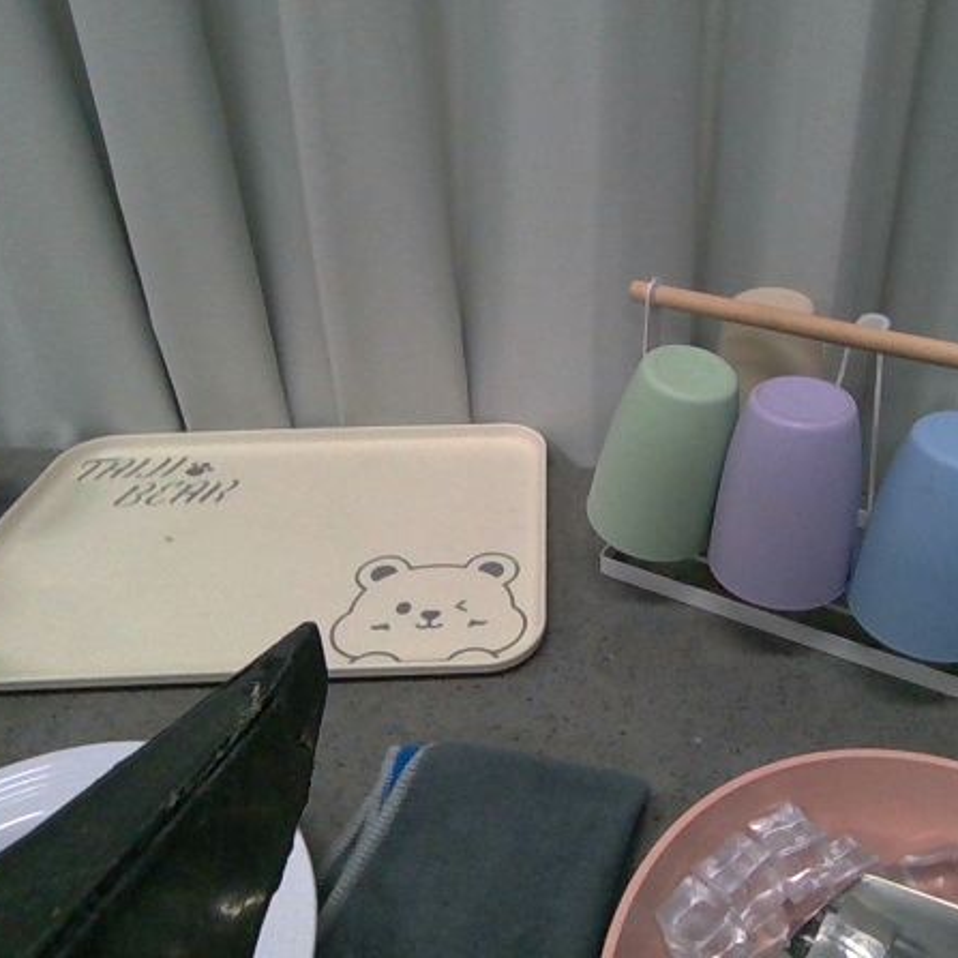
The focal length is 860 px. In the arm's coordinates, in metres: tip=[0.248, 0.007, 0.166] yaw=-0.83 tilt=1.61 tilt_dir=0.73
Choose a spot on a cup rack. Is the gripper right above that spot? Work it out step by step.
Cup rack: pixel (862, 333)
Spot straight below the gripper: below the image
Error right in the image: about 0.141 m
Error up in the image: about 0.367 m
Image right, in the arm's axes = (cos(yaw), sin(yaw)) = (cos(-0.83), sin(-0.83)) = (0.675, -0.738)
Image up, in the arm's axes = (-sin(yaw), cos(yaw)) = (0.738, 0.675)
Move = error right * image right + error up * image up = 0.141 * (0.675, -0.738) + 0.367 * (0.738, 0.675) = (0.366, 0.144) m
New position = tip + move = (0.248, 0.007) + (0.366, 0.144) = (0.614, 0.151) m
Length of the move = sqrt(0.366^2 + 0.144^2) = 0.393 m
Lined up (within 0.02 m)? 0.393 >= 0.02, so no
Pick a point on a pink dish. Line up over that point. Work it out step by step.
Pink dish: pixel (892, 804)
Spot straight below the gripper: below the image
Error right in the image: about 0.101 m
Error up in the image: about 0.143 m
Image right, in the arm's axes = (cos(yaw), sin(yaw)) = (cos(-0.83), sin(-0.83)) = (0.675, -0.738)
Image up, in the arm's axes = (-sin(yaw), cos(yaw)) = (0.738, 0.675)
Move = error right * image right + error up * image up = 0.101 * (0.675, -0.738) + 0.143 * (0.738, 0.675) = (0.174, 0.022) m
New position = tip + move = (0.248, 0.007) + (0.174, 0.022) = (0.422, 0.029) m
Length of the move = sqrt(0.174^2 + 0.022^2) = 0.175 m
Lined up before moving (within 0.02 m)? 0.175 >= 0.02, so no
